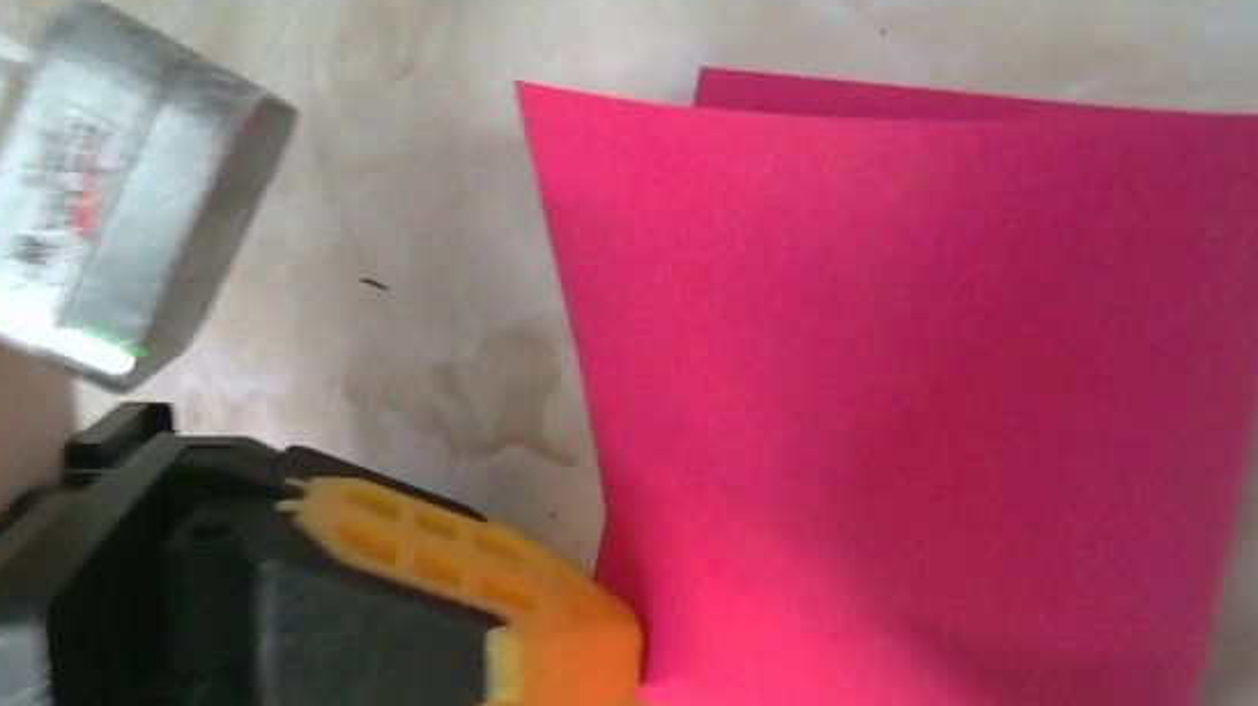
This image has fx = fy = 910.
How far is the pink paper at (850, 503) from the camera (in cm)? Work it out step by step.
True size ≈ 8.9 cm
Endpoints: (605, 483), (1226, 534)
Apparent size = sqrt((1226 - 605)^2 + (534 - 483)^2) = 623 px
Depth = focal length * true size / apparent size = 910 * 8.9 / 623 = 13.0 cm
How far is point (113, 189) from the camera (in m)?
0.099
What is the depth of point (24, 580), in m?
0.099
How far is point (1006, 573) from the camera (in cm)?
11.3
